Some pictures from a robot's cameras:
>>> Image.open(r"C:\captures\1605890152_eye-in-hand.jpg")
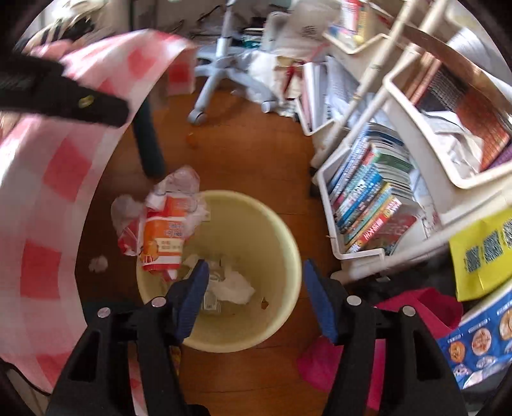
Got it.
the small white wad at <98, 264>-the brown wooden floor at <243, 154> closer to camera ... small white wad
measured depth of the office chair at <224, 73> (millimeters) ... 647
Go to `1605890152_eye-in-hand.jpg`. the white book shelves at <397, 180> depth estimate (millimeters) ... 403
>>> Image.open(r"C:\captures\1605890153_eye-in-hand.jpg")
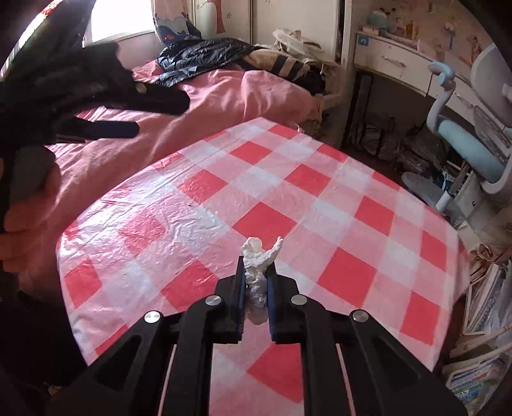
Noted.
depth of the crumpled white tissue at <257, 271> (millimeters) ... 105
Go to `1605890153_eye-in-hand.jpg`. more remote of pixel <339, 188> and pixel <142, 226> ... pixel <339, 188>
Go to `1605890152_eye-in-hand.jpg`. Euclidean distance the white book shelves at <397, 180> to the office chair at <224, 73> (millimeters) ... 730
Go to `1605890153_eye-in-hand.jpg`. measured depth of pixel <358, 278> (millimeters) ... 181
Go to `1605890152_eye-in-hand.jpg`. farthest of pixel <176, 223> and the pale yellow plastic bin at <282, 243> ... pale yellow plastic bin at <282, 243>
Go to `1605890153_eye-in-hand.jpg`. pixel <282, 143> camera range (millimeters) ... 347
